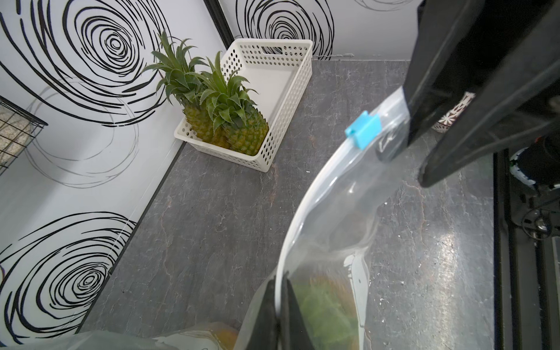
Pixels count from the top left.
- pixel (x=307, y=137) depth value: 47.9 cm
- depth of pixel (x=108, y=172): 45.8 cm
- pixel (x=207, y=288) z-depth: 39.6 cm
